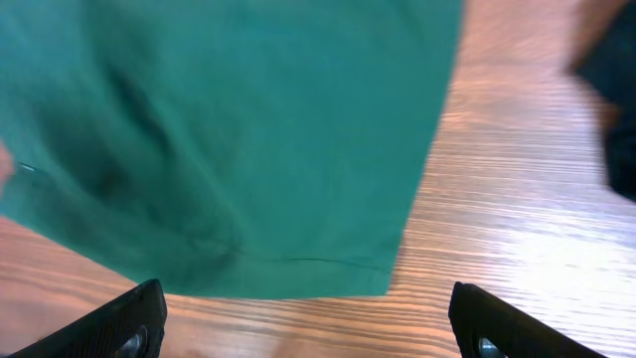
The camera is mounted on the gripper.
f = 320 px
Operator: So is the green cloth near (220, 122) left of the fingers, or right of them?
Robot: left
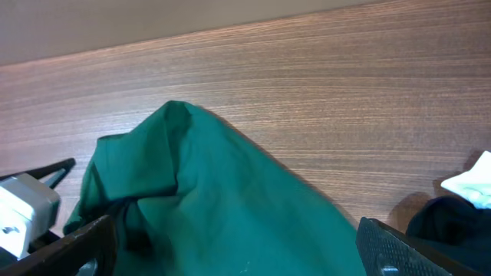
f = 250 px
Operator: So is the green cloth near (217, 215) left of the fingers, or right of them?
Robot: left
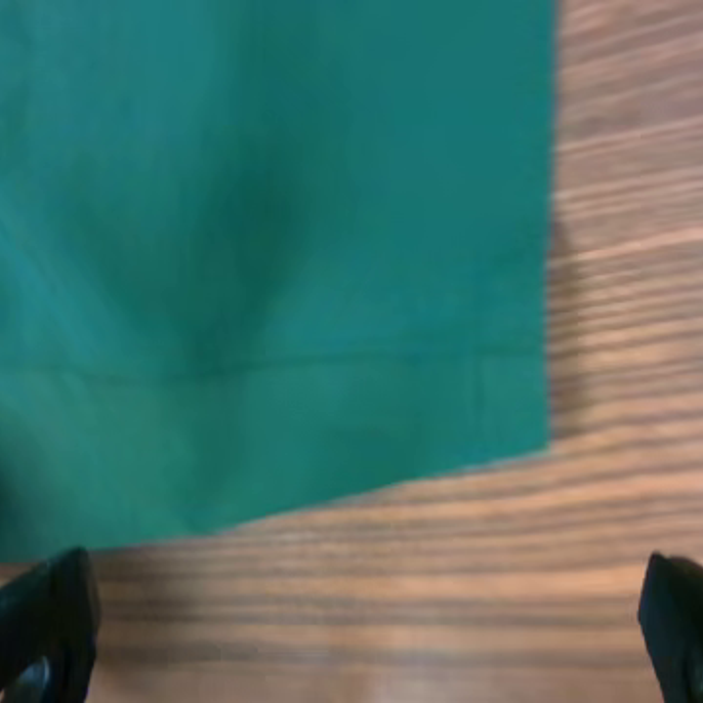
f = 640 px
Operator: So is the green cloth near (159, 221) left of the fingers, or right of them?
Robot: left
